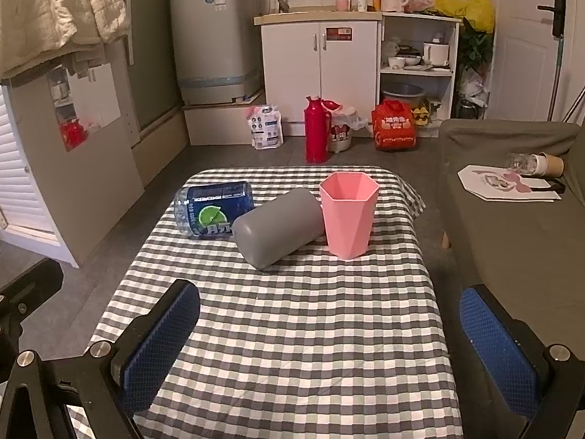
**From the viewpoint of someone looking back toward the camera, is the red bottle @ (316, 116) right of the blue bottle @ (205, 210)?**
no

**Suppose the blue bottle @ (205, 210) is centered in the frame; which way should the camera turn to center the pink hexagonal cup instead, right or left?**
right

**Would it be a mistake to say the red bottle @ (316, 116) is farther from the camera than the pink hexagonal cup?**
no

**In 'the pink hexagonal cup is ___ the camera than the red bottle @ (316, 116)', which phrase, farther from or closer to, would make the sentence right?**
closer to

